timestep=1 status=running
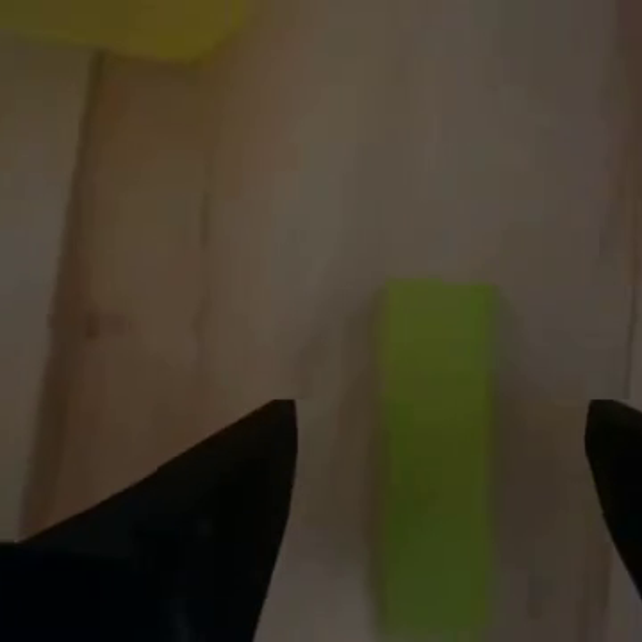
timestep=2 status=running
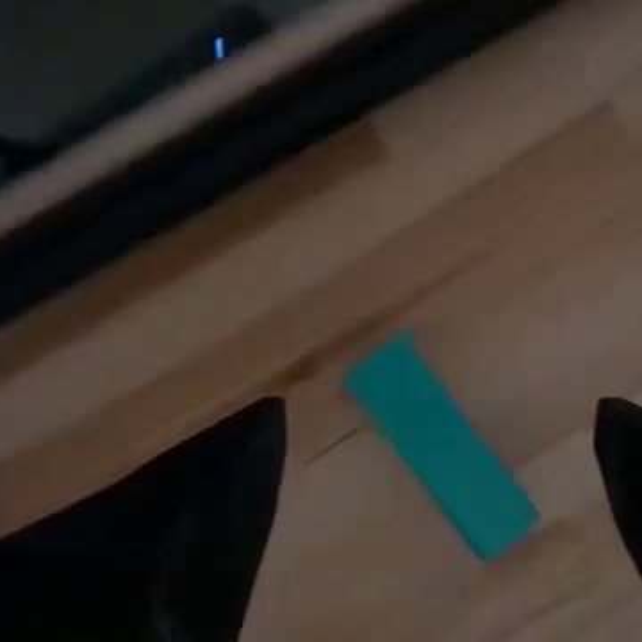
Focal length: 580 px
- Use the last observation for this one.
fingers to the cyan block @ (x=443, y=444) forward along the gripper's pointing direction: 6 centimetres
